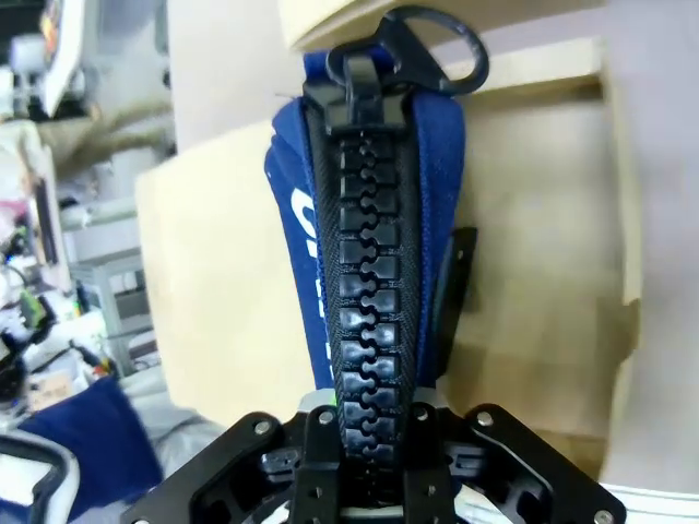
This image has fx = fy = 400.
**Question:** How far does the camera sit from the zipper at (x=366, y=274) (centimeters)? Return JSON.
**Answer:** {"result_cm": 8.7}

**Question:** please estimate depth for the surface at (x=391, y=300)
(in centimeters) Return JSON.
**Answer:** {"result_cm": 8.7}

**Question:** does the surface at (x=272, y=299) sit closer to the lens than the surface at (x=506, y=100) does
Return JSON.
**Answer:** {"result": false}

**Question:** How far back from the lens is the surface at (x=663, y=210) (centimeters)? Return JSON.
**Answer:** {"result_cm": 17.6}

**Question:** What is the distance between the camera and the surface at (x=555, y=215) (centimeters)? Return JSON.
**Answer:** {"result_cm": 22.2}

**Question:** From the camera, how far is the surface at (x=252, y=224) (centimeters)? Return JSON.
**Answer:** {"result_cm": 26.4}

